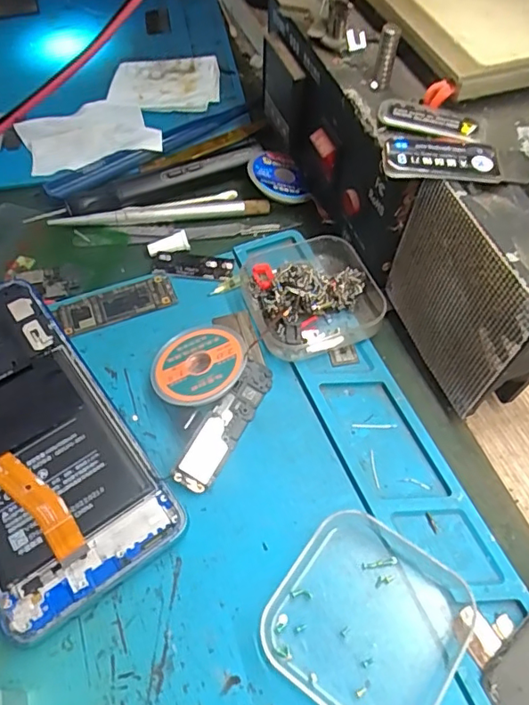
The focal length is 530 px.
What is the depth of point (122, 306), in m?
0.28
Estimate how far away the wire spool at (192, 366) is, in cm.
24.9
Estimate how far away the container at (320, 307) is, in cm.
27.0
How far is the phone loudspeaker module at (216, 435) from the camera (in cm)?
24.0
